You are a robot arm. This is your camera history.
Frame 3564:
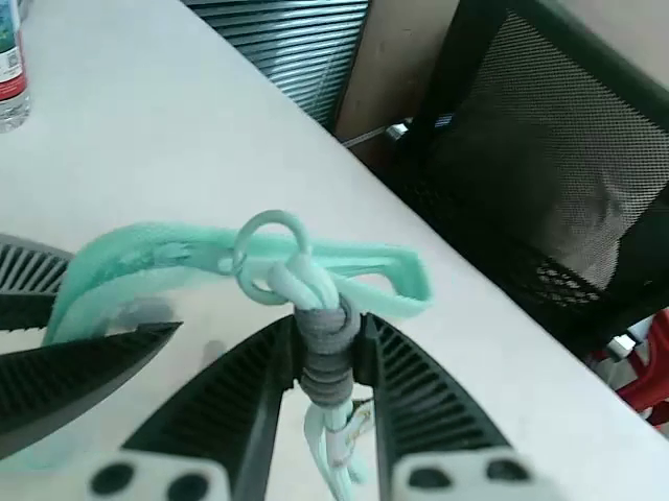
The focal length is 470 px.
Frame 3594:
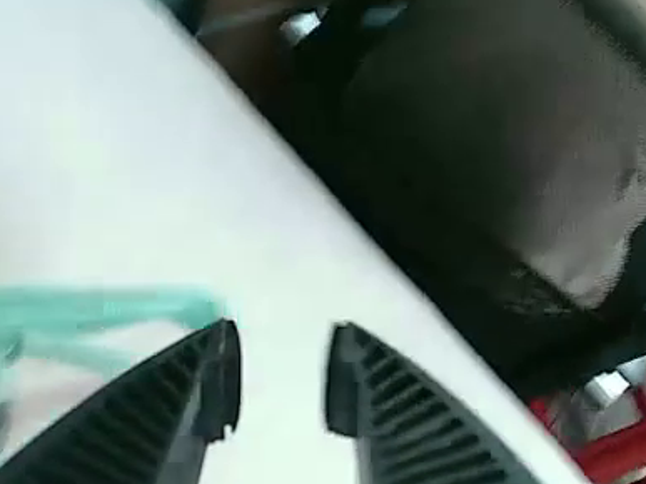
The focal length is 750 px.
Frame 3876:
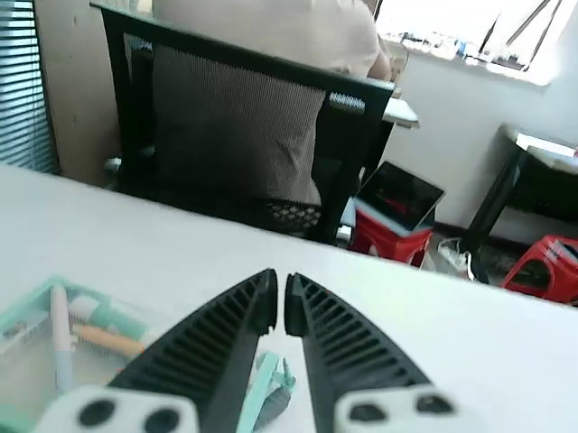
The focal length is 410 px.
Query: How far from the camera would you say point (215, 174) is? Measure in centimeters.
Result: 76.8
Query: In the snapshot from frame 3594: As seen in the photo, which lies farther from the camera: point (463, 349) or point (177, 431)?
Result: point (463, 349)
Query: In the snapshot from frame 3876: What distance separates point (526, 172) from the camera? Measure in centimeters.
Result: 192.2
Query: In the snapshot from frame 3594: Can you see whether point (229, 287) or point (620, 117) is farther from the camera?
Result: point (620, 117)
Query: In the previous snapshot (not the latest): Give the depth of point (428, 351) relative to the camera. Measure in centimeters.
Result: 53.0
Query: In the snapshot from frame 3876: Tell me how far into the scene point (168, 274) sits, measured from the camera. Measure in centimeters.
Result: 44.5
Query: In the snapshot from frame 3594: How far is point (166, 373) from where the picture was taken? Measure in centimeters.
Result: 11.5
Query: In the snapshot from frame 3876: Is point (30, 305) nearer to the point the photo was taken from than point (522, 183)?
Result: yes
